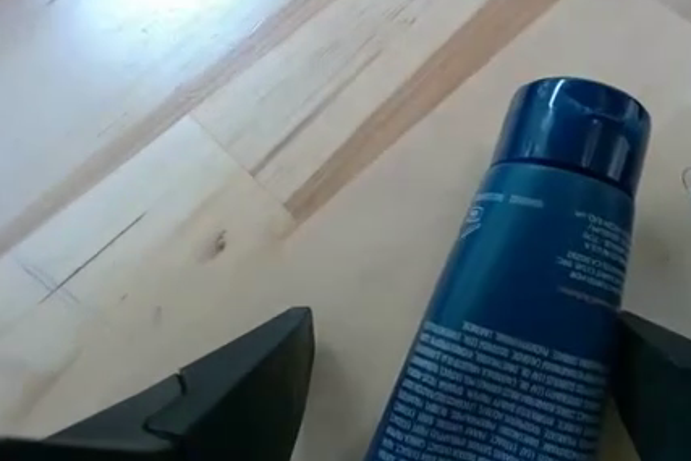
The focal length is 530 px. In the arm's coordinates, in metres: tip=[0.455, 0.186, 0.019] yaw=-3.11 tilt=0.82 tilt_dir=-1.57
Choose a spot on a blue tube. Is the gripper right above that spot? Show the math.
Blue tube: at (513, 345)
Where the gripper would land: (459, 343)
Gap right in the image ~ 0.006 m
Gap up in the image ~ -0.007 m
Image right, in the arm's axes = (cos(yaw), sin(yaw)) = (cos(-3.11), sin(-3.11)) = (-1.000, -0.032)
Image up, in the arm's axes = (-sin(yaw), cos(yaw)) = (0.032, -1.000)
Move = gap right * image right + gap up * image up = 0.006 * (-1.000, -0.032) + (-0.007) * (0.032, -1.000) = (-0.006, 0.007) m
Goal = tip + move = (0.455, 0.186) + (-0.006, 0.007) = (0.449, 0.193) m
Distance to move = sqrt((-0.006)**2 + 0.007**2) = 0.009 m
Lined up (within 0.02 m)? 0.009 < 0.02, so yes
